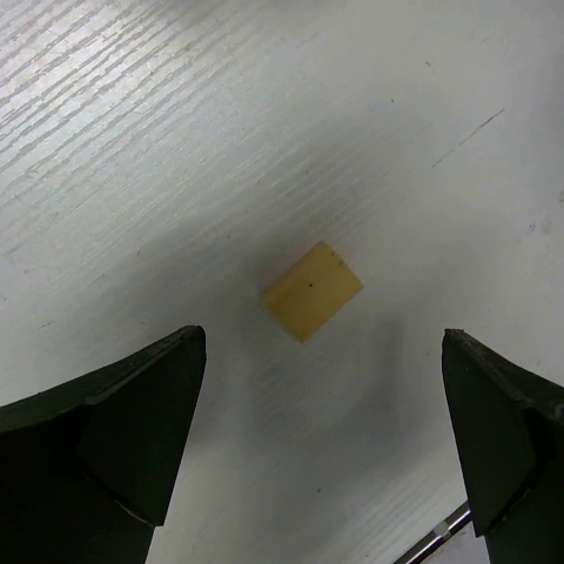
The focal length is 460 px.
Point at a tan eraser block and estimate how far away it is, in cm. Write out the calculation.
Location: (319, 284)
Edge pixels: (280, 320), (344, 262)
Apparent size = sqrt((344 - 280)^2 + (320 - 262)^2) = 86 px
Real size: about 3.1 cm
Depth = focal length * real size / apparent size = 460 * 3.1 / 86 = 16.6 cm
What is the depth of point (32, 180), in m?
0.142
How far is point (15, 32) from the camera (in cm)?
13.1
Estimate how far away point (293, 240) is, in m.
0.172
